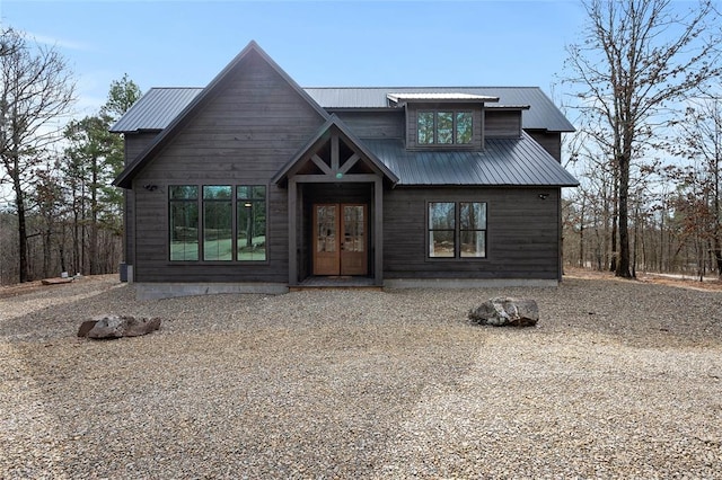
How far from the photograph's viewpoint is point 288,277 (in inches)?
460

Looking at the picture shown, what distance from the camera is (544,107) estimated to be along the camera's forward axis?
17172 millimetres

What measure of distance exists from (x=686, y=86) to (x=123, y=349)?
2004 cm

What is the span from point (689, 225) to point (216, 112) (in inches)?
697

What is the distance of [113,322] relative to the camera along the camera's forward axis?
7.11 metres

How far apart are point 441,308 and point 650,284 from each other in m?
9.13

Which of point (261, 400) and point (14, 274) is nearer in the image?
point (261, 400)

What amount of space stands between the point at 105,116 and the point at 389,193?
21.0 m

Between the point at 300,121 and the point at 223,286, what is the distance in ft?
16.2

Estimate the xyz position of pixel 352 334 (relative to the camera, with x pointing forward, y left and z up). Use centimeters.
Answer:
(705, 14, -154)

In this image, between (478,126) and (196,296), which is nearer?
(196,296)

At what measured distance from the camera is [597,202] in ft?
69.8

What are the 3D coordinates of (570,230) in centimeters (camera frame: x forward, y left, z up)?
(2544, -1236, 57)

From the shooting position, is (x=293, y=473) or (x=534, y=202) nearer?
(x=293, y=473)

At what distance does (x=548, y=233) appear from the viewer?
41.4ft

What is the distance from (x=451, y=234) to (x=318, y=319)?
6024mm

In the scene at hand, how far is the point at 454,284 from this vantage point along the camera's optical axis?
12.6 metres

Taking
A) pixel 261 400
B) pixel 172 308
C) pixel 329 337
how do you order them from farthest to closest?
pixel 172 308 → pixel 329 337 → pixel 261 400

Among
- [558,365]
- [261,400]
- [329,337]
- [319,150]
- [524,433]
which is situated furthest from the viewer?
[319,150]

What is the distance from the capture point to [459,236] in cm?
1272

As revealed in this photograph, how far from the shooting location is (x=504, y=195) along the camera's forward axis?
12.6 meters

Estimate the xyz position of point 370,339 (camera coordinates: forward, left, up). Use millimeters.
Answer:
(6684, -149, -1549)

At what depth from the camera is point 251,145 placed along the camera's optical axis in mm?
11641
